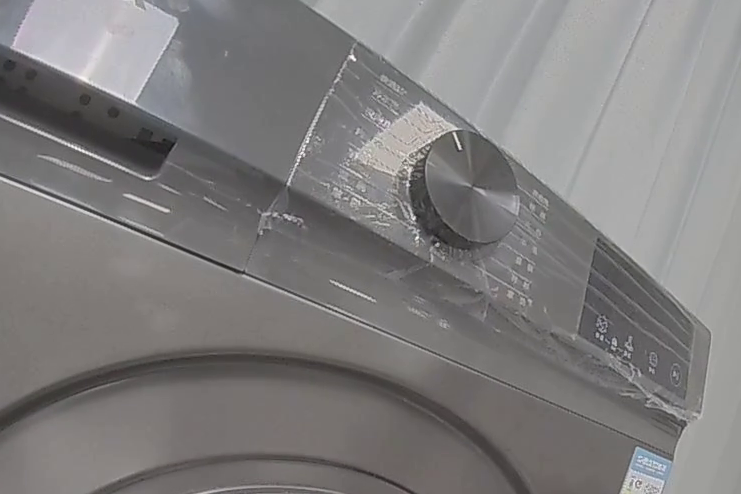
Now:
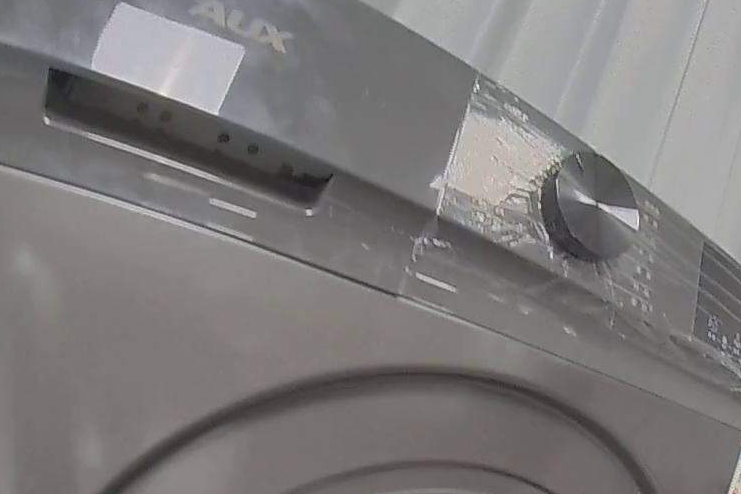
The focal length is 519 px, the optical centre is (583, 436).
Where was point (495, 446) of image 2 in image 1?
[353, 441]
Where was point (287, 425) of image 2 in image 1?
[124, 406]
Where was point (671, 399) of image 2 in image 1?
[553, 401]
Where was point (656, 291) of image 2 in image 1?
[537, 285]
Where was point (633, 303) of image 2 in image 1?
[510, 295]
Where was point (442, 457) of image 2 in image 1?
[293, 449]
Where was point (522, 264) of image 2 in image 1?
[384, 246]
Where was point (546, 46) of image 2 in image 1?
[478, 41]
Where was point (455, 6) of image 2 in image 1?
out of view
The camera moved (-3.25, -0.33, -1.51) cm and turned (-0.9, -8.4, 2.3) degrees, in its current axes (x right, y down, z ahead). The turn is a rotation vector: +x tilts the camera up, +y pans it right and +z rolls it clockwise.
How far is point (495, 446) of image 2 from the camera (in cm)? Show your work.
Same point in image 1: (353, 441)
Lens distortion: too large to triangulate
Depth: about 29.4 cm
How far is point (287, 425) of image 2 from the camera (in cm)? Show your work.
Same point in image 1: (124, 406)
Lens distortion: too large to triangulate
Depth: about 21.7 cm
